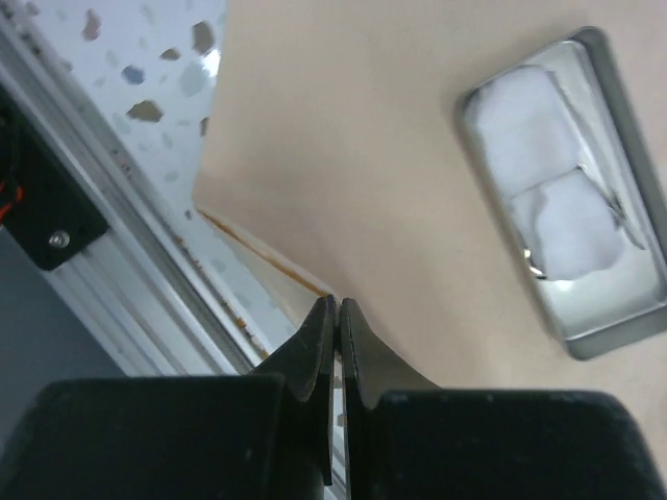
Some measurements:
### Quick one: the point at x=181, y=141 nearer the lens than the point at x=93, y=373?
Yes

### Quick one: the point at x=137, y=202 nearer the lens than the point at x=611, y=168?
No

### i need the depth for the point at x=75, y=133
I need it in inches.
About 11.9 in.

